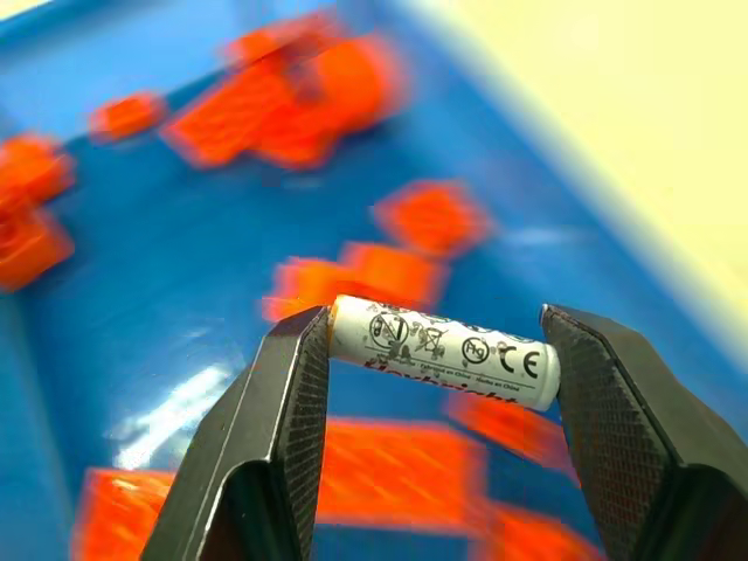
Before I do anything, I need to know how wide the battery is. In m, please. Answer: 0.014
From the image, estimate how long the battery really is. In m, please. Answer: 0.047
